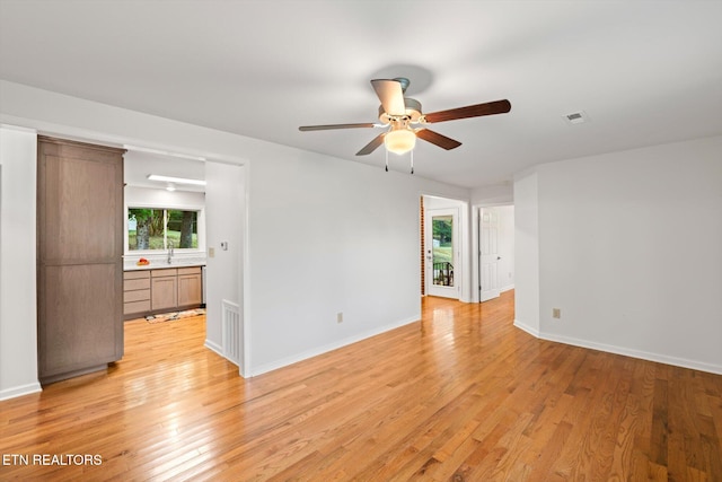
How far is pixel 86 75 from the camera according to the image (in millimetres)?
2000

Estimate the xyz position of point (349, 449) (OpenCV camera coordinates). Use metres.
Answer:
(-0.08, 1.39, 2.13)

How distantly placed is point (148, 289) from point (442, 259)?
5819mm

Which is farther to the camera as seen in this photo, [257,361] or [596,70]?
[257,361]

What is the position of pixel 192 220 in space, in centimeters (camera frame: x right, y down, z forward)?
(-363, -44, 688)

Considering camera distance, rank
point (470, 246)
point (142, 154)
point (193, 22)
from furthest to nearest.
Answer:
point (470, 246) → point (142, 154) → point (193, 22)

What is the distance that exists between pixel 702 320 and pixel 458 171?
3.19 metres

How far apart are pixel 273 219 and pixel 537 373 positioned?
319cm

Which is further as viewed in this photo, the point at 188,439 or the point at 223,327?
the point at 223,327

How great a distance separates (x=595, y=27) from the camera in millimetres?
1554

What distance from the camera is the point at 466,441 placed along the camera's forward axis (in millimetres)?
2191

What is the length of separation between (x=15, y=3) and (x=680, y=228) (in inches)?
216

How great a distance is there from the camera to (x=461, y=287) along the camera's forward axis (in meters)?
6.78

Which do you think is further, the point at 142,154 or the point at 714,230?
the point at 142,154

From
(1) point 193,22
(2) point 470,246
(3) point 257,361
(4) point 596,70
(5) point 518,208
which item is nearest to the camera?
(1) point 193,22

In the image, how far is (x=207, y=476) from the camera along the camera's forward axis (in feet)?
6.17

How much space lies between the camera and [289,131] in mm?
3072

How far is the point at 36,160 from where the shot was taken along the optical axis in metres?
2.94

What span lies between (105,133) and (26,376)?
90.0 inches

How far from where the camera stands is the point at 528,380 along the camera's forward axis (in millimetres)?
3104

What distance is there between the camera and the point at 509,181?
566 cm

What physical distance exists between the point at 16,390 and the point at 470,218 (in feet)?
22.1

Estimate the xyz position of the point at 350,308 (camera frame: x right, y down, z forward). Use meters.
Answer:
(-0.14, 0.90, 4.25)
